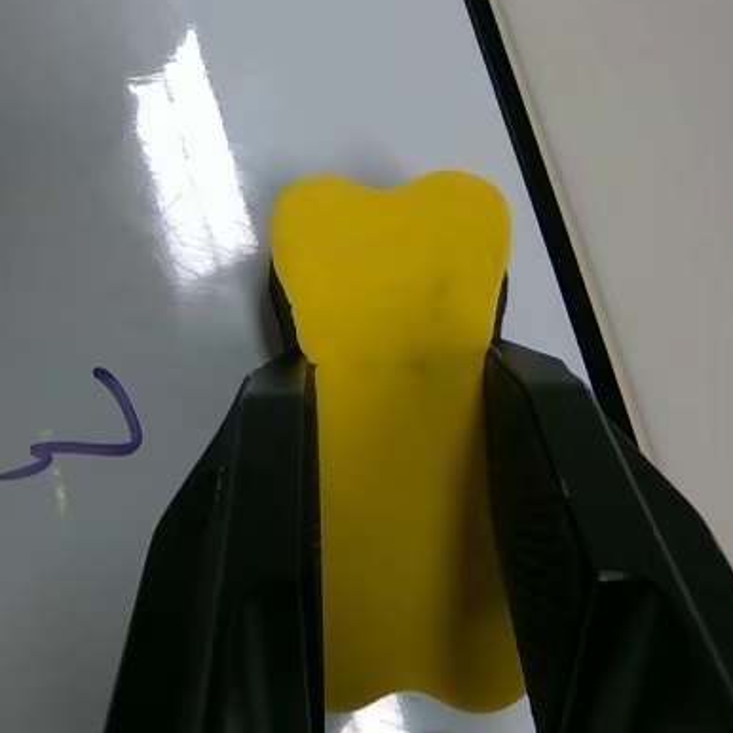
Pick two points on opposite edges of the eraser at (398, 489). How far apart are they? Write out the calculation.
Real span ≈ 6.4 cm
Endpoints: (391, 188), (403, 689)
Span in the image = sqrt((403 - 391)^2 + (689 - 188)^2) = 501 px
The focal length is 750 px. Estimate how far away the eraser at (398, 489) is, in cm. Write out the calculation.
Depth = focal length * real span / span in the image = 750 * 6.4 / 501 = 9.6 cm
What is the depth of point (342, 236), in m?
0.10
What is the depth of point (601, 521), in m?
0.07
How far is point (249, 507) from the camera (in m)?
0.07
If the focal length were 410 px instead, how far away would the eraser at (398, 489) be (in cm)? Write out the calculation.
Depth = focal length * real span / span in the image = 410 * 6.4 / 501 = 5.2 cm
